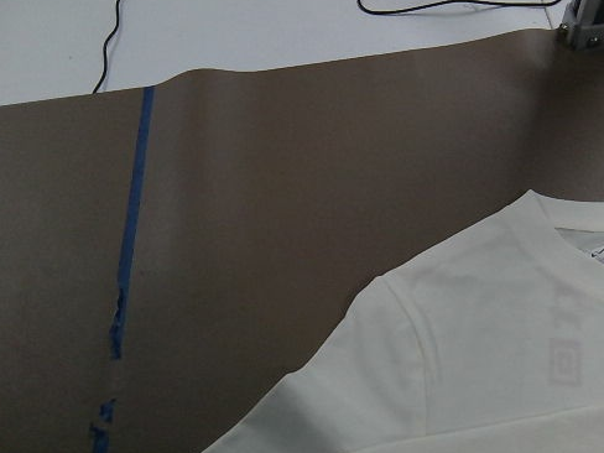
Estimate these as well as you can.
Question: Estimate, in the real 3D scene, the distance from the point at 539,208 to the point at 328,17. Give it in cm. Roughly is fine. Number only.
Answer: 41

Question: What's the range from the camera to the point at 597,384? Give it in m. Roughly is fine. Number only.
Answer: 0.33

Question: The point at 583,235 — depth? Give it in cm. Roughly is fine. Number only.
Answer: 38

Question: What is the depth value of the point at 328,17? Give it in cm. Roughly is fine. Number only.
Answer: 70

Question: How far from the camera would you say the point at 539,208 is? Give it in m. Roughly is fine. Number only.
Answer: 0.40

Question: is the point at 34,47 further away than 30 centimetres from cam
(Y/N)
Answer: Y.

